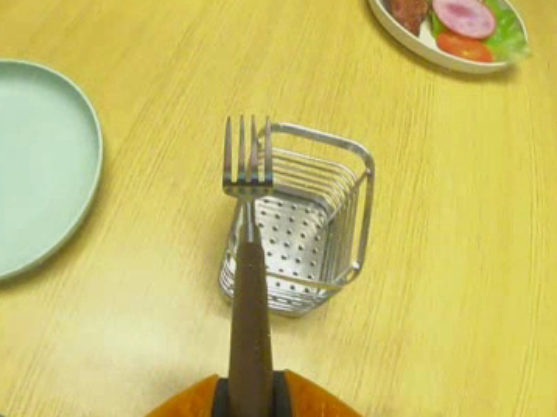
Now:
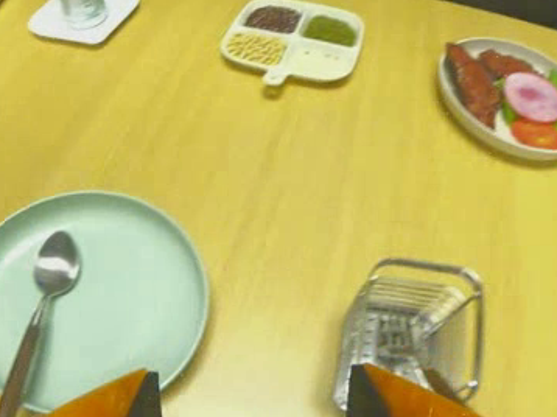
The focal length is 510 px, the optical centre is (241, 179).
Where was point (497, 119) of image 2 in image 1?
[422, 28]
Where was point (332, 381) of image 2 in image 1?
[220, 262]
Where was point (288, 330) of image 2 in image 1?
[182, 204]
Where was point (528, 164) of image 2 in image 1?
[450, 73]
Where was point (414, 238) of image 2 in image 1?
[321, 127]
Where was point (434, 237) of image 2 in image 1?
[344, 128]
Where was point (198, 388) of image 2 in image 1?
[86, 257]
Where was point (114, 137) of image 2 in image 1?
[35, 20]
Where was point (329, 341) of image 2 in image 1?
[222, 221]
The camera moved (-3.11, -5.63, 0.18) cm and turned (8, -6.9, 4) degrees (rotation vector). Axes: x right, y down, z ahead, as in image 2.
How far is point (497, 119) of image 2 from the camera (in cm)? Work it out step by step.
Same point in image 1: (422, 28)
Lens distortion: too large to triangulate
Estimated depth: about 50.1 cm
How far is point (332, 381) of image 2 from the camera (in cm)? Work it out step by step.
Same point in image 1: (220, 262)
Lens distortion: too large to triangulate
Estimated depth: about 33.7 cm
